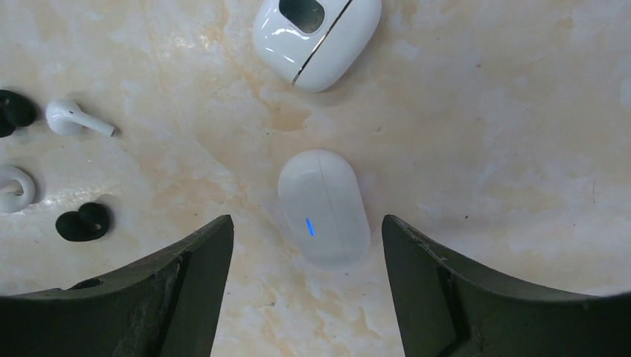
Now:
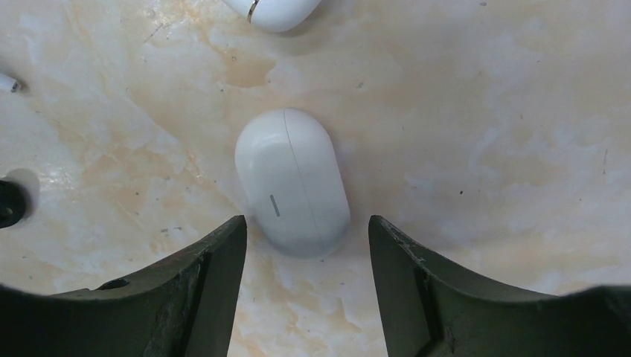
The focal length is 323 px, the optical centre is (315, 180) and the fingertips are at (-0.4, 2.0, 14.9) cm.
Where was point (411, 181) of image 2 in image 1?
[423, 207]
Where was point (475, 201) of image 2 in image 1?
[479, 224]
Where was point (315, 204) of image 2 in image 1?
[342, 225]
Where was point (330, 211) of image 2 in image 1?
[354, 231]
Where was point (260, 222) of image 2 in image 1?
[296, 240]
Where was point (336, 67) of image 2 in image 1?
[360, 115]
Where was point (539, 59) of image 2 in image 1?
[528, 108]
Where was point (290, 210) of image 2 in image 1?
[321, 230]
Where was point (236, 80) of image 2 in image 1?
[280, 126]
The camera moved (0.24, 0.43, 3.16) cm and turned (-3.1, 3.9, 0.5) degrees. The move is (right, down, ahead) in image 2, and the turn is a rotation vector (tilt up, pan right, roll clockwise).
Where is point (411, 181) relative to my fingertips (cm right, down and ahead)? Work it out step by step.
Match in image 1: (423, 207)
Lens distortion: small
Corrected for the turn = (423, 207) rotated by (3.1, -3.9, -0.5) degrees = (399, 188)
Shift in x = 399 - 411 = -12 px
Pixels from centre = 399 - 315 = 84 px
Depth = (focal length × move right - pixels from centre × move ahead) / shift = (323 × 0.24 - 84 × 3.16) / (-12) = (77.52 - 265.44) / (-12) = -187.92 / (-12) = 15.7 cm
Right of the camera = (x - centre x) × depth / focal length = (411 - 315) × 15.7 / 323 = 4.7 cm
Down from the camera = (y - centre y) × depth / focal length = (181 - 180) × 15.7 / 323 = 0.0 cm
From the fingertips = (right, down, depth) - fingertips = (4.7, 0.0, 15.7) - (-0.4, 2.0, 14.9) = (5.1, -2.0, 0.8) cm
Is that point where the fingertips would close? no
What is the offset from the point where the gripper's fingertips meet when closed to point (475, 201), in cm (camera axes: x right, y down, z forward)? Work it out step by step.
Match in image 1: (479, 224)
Lens distortion: small
Corrected for the turn = (479, 224) rotated by (3.1, -3.9, -0.5) degrees = (452, 204)
Shift in x = 452 - 475 = -23 px
Pixels from centre = 452 - 315 = 137 px
Depth = (focal length × move right - pixels from centre × move ahead) / shift = (323 × 0.24 - 137 × 3.16) / (-23) = (77.52 - 432.92) / (-23) = -355.4 / (-23) = 15.5 cm
Right of the camera = (x - centre x) × depth / focal length = (475 - 315) × 15.5 / 323 = 7.7 cm
Down from the camera = (y - centre y) × depth / focal length = (201 - 180) × 15.5 / 323 = 1.0 cm
From the fingertips = (right, down, depth) - fingertips = (7.7, 1.0, 15.5) - (-0.4, 2.0, 14.9) = (8.1, -1.0, 0.6) cm
Is that point where the fingertips would close? no
